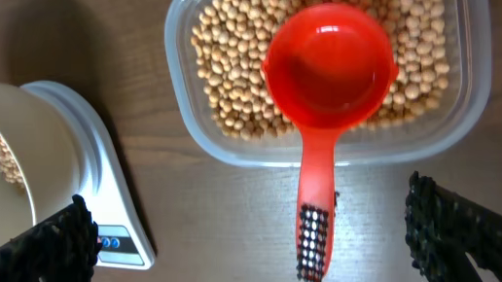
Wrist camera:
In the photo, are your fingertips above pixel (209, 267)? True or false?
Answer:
True.
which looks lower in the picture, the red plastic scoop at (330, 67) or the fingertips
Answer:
The fingertips.
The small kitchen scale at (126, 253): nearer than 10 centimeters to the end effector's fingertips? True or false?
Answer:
False.
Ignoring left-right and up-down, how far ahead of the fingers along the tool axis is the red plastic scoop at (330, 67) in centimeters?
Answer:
9.3 centimeters.
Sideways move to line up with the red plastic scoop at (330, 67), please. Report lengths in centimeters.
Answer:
Right: 4.9 centimeters.
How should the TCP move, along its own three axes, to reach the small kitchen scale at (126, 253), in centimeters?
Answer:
Left: 12.3 centimeters; down: 21.6 centimeters; forward: 17.0 centimeters.
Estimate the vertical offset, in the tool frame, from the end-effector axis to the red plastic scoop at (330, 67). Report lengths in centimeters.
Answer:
Up: 1.9 centimeters.
